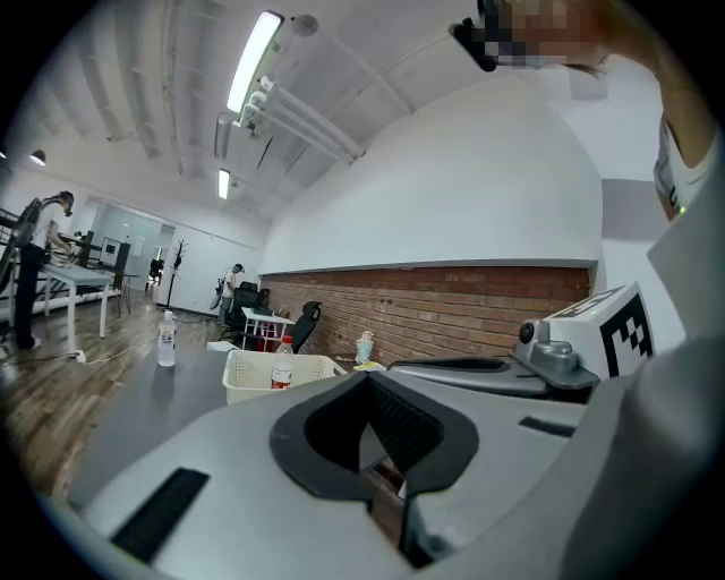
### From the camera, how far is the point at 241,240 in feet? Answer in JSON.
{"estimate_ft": 13.4}

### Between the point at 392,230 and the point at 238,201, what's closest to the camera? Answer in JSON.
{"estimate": "point at 392,230"}

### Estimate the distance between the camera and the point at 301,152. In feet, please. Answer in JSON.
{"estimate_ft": 6.9}

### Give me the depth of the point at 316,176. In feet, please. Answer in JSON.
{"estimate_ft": 8.5}

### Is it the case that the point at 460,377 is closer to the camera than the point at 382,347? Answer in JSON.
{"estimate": true}

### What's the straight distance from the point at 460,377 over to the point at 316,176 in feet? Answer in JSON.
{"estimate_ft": 10.9}

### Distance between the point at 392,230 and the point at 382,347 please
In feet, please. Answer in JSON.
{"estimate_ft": 2.6}

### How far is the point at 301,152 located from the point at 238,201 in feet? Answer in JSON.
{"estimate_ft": 10.3}

